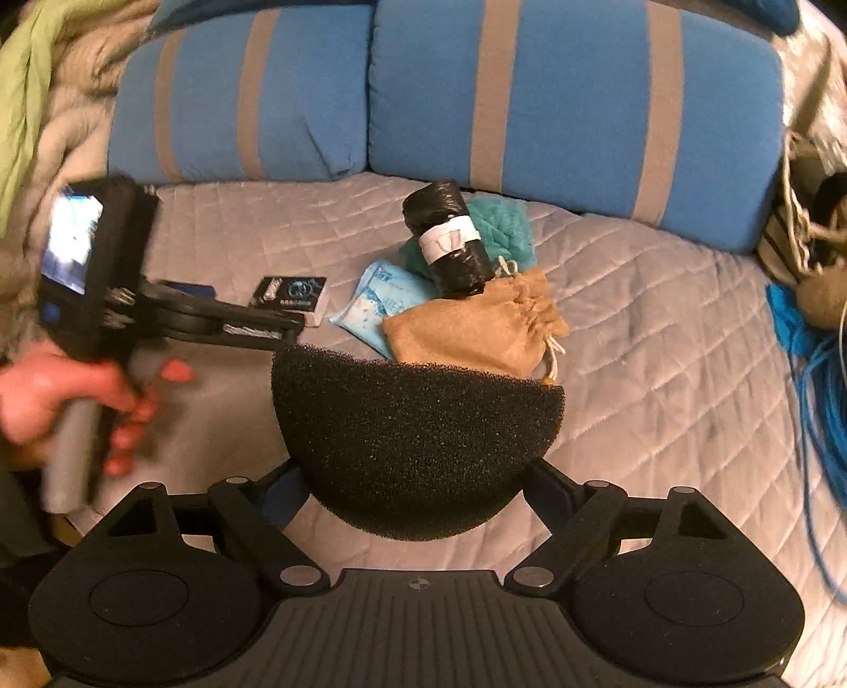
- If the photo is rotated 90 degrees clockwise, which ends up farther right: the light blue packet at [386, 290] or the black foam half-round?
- The light blue packet
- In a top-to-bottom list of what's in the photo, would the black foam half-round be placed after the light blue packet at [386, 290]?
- Yes
